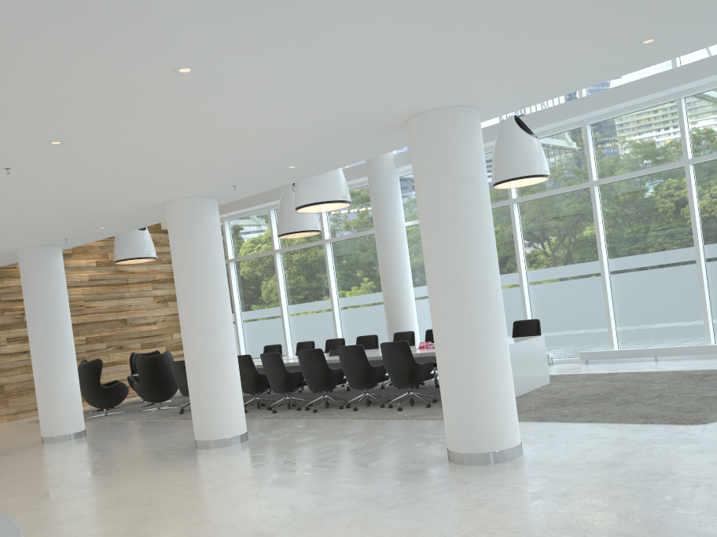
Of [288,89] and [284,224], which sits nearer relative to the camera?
[288,89]

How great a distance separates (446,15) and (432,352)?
6271mm

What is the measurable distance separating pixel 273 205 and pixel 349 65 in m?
12.6

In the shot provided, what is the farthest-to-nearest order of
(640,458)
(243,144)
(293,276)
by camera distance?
1. (293,276)
2. (243,144)
3. (640,458)

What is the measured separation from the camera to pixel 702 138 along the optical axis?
37.3 ft

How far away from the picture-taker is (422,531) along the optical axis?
14.3 feet

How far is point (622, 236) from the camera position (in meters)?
12.3

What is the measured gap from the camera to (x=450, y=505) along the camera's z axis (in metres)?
4.86

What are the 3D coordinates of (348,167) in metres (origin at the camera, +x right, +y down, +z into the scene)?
(-0.22, -2.19, 15.41)

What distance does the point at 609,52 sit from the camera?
17.2 feet

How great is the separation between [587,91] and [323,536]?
10413 mm

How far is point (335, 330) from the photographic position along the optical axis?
1624 cm

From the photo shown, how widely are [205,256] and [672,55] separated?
5490 millimetres

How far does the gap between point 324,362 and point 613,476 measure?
19.0 feet

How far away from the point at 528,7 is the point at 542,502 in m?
3.16

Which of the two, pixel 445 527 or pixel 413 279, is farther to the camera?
pixel 413 279

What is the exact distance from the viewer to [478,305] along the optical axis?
5998 millimetres

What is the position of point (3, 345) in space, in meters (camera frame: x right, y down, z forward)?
(-7.81, 1.69, 15.20)

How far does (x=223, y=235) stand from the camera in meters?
18.4

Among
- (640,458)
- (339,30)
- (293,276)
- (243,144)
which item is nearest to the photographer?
(339,30)

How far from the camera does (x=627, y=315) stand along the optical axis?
40.2ft

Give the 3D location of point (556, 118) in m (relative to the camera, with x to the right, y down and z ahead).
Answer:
(3.46, -2.62, 12.44)

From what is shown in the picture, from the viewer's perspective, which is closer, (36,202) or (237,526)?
(237,526)
